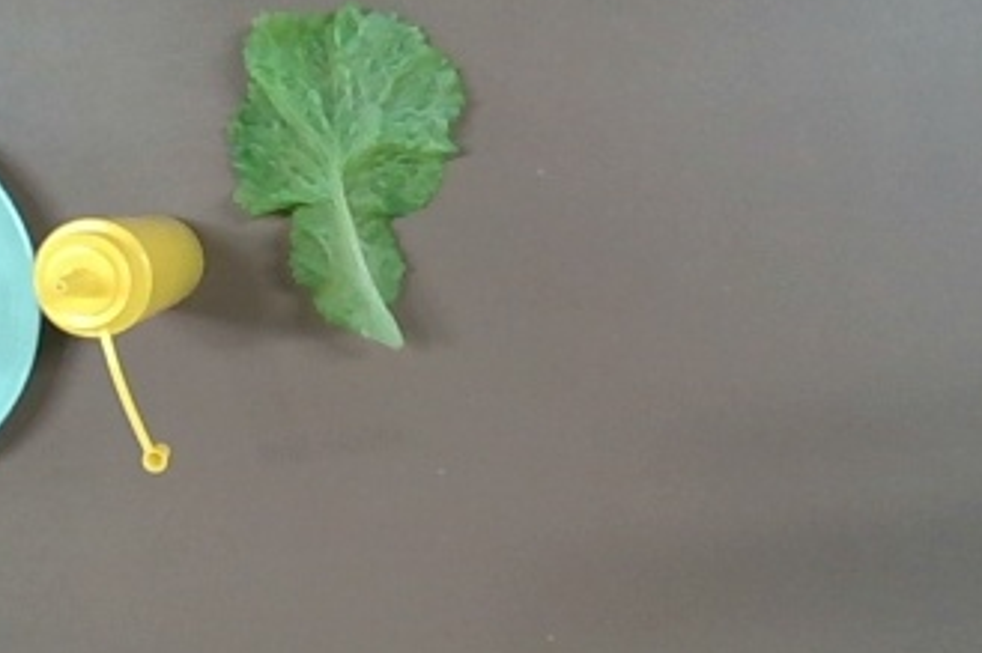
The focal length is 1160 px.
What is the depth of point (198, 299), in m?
0.601
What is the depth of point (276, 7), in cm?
58.1
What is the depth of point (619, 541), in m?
0.619
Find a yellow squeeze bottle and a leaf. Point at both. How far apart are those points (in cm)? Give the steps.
Yellow squeeze bottle: pixel (105, 272), depth ~ 44.7 cm
Leaf: pixel (344, 147), depth ~ 57.1 cm
Difference across the image ~ 11.0 cm
Depth difference = 57.1 - 44.7 = 12.4 cm
Distance = sqrt(difference across the image**2 + depth difference**2) = sqrt(11.0**2 + 12.4**2) = 16.6 cm
